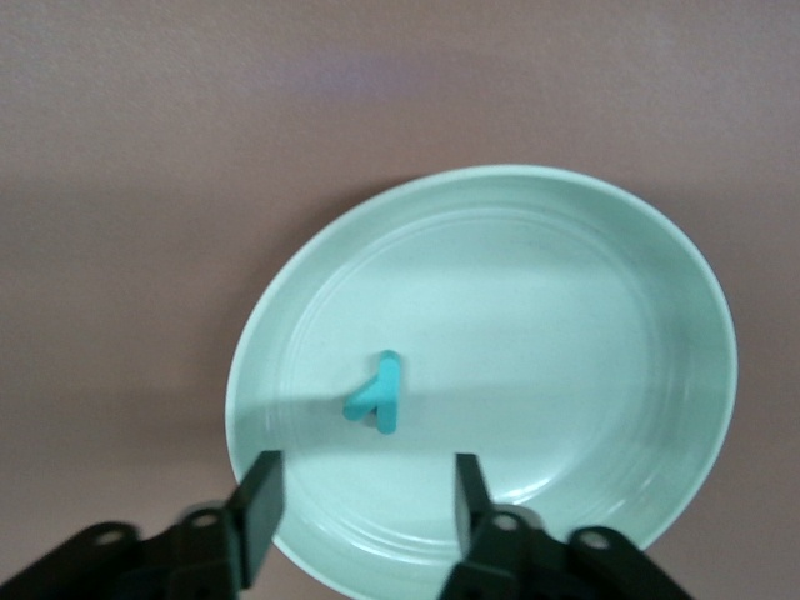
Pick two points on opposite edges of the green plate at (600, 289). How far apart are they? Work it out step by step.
Physical span ≈ 19.3 cm
Opposite edges: (226, 437), (730, 316)
Span in pixels = √((730 - 226)² + (437 - 316)²) = 518 px
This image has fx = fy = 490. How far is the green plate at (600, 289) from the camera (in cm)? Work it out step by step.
Distance = focal length · physical span / span in pixels = 490 · 19.3 / 518 = 18.3 cm
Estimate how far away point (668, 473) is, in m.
0.211
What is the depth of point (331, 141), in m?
0.173
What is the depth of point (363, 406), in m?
0.198
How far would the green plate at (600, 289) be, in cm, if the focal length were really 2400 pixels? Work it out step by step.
Distance = focal length · physical span / span in pixels = 2400 · 19.3 / 518 = 89.4 cm
